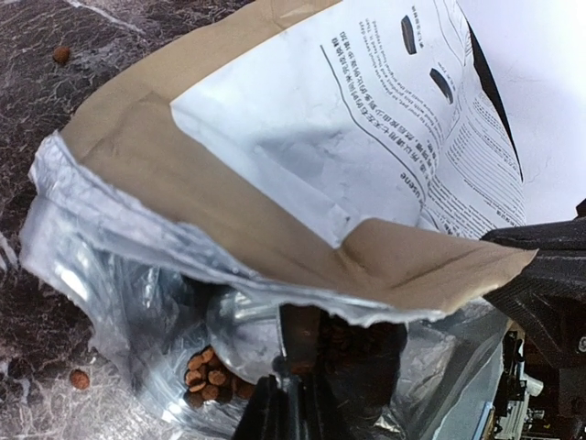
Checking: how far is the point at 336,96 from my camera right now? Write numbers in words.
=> ten centimetres
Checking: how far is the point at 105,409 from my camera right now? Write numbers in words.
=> eleven centimetres
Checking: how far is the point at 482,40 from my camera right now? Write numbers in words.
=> forty-five centimetres
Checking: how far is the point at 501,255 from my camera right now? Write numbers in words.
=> six centimetres
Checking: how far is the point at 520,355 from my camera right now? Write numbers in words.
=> two hundred sixty-two centimetres
